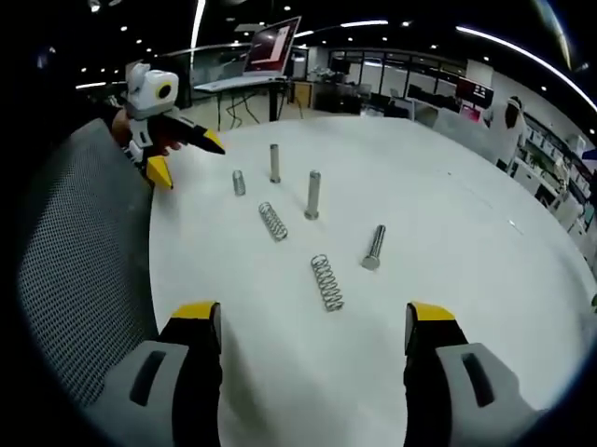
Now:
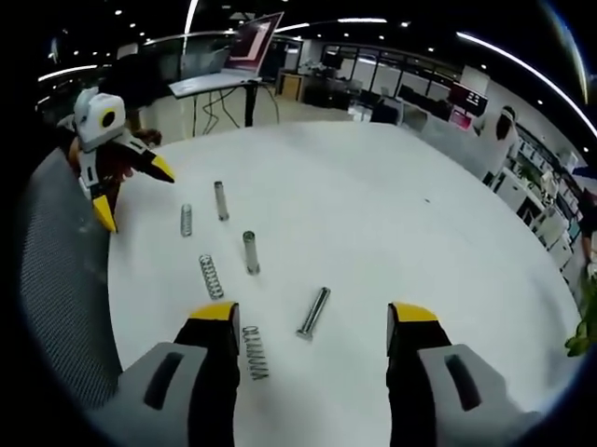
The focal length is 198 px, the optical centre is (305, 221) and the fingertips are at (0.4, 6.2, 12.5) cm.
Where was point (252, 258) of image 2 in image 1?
[313, 203]
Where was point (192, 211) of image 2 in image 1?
[243, 177]
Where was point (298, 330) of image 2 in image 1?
[366, 256]
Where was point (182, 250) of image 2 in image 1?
[235, 208]
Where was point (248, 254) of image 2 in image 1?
[311, 197]
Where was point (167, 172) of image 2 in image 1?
[219, 144]
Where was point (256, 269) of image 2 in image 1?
[315, 215]
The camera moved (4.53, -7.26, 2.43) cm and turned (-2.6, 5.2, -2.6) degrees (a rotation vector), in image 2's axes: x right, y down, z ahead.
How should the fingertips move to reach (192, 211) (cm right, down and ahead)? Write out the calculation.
Same point in image 1: (243, 177)
Lens distortion: noticeable, but triangulation still works here
With the camera's turn undone = (243, 177) rotated by (2.6, -5.2, 2.6) degrees = (224, 162)
Shift in y = 162 - 211 = -49 px
Pixels from centre = 162 - 221 = -59 px
Depth = (focal length × move down - pixels from centre × move ahead) / shift = (198 × (-7.26) - (-59) × 2.43) / (-49) = (-1437.48 - (-143.37)) / (-49) = -1294.11 / (-49) = 26.4 cm
Right of the camera ≈ -17.0 cm
Down from the camera ≈ -1.5 cm
Offset = (right, down, depth) - fingertips = (-17.0, -1.5, 26.4) - (0.4, 6.2, 12.5) = (-17.4, -7.7, 13.9) cm
Would closing now pinch that exact spot? no
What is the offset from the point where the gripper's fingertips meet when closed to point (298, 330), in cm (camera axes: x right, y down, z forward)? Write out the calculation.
Same point in image 1: (366, 256)
Lens distortion: too large to triangulate
Depth ≈ 17.0 cm
Right of the camera ≈ -0.7 cm
Down from the camera ≈ 10.5 cm
Offset = (right, down, depth) - fingertips = (-0.7, 10.5, 17.0) - (0.4, 6.2, 12.5) = (-1.1, 4.3, 4.5) cm
Would closing now pinch that exact spot? no
